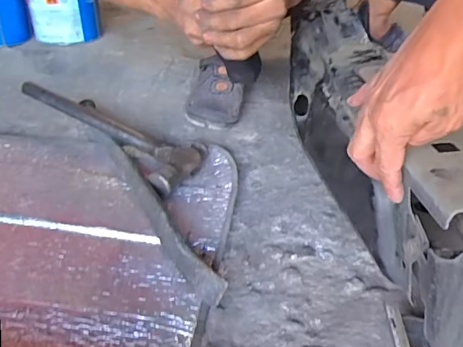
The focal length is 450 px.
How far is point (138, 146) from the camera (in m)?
0.69
